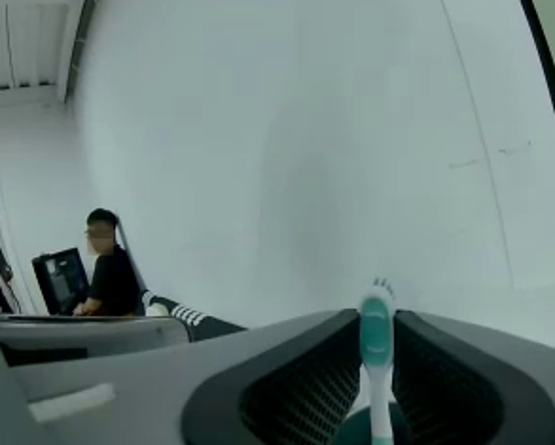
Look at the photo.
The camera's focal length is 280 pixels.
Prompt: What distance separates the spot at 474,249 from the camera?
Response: Around 13.2 inches.

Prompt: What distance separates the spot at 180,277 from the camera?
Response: Around 50.6 inches.

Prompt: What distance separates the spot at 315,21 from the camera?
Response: Around 16.8 inches.

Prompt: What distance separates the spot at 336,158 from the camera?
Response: Around 18.7 inches.

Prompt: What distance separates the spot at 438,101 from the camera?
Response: Around 12.3 inches.

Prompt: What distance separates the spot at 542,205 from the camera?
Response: Around 9.8 inches.

